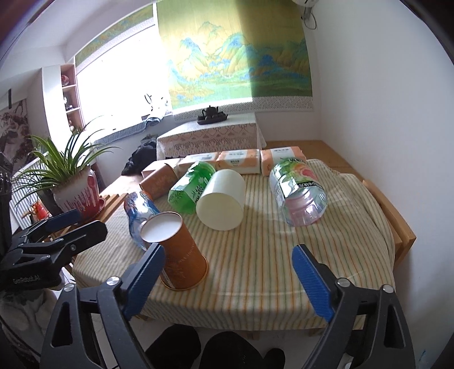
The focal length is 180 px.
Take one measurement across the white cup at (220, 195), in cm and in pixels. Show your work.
Real span ≈ 10.8 cm
Edges: (217, 229), (224, 169)
Apparent span = √((224 - 217)² + (229 - 169)²) = 60 px
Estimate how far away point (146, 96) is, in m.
1.964
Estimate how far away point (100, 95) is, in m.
1.796
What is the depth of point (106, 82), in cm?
169.0
